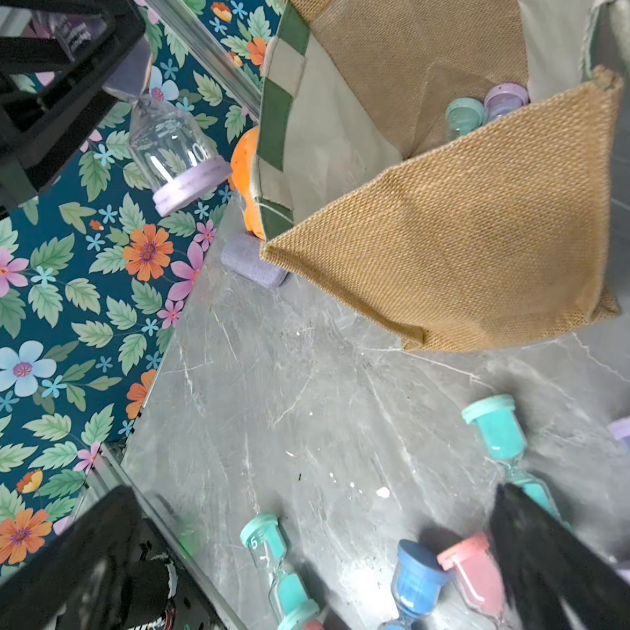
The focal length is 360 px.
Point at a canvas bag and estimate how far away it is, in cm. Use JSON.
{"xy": [455, 237], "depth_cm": 21.9}
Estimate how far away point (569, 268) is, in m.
0.237
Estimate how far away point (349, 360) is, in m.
0.436
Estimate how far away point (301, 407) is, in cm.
45.4
